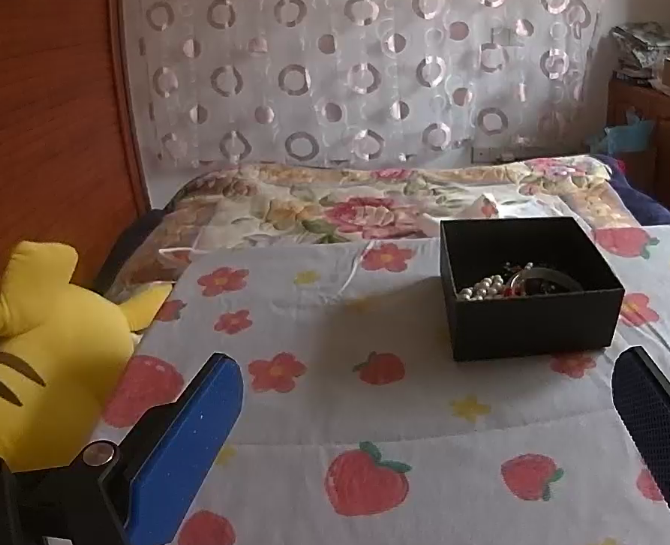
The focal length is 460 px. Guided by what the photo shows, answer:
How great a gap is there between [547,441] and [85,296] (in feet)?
2.117

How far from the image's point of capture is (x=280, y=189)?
4.409 feet

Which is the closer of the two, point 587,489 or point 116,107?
point 587,489

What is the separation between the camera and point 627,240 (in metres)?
0.441

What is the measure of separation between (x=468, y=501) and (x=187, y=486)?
19.3cm

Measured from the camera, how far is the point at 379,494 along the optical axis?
241 millimetres

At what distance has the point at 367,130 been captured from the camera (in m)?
2.103

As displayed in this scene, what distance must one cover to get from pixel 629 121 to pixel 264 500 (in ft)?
7.280

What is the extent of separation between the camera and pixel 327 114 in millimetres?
2064

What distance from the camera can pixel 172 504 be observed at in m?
0.079

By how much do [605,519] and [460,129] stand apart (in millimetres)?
2109

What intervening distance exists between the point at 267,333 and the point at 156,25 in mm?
2055

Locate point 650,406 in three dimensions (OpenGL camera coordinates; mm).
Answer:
(65, -31, -79)

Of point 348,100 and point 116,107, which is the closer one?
point 116,107

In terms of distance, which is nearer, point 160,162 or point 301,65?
point 301,65

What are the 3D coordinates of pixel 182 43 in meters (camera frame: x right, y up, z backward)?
(-0.762, 1.031, -1.898)

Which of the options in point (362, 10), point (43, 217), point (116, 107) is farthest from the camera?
point (362, 10)

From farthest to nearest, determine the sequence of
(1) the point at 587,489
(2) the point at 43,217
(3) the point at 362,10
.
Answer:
(3) the point at 362,10
(2) the point at 43,217
(1) the point at 587,489

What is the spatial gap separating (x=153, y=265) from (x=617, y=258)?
0.833 metres

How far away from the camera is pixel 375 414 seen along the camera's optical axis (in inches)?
11.63

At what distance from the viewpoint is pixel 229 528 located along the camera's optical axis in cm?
22.8

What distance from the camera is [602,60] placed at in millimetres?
1841

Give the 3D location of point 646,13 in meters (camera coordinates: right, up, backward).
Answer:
(1.553, 1.327, -1.693)
